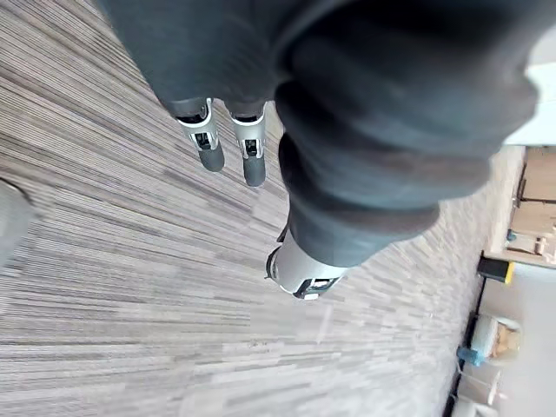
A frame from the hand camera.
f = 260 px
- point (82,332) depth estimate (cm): 56.3
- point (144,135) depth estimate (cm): 58.6
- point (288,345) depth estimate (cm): 106.7
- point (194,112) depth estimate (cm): 11.4
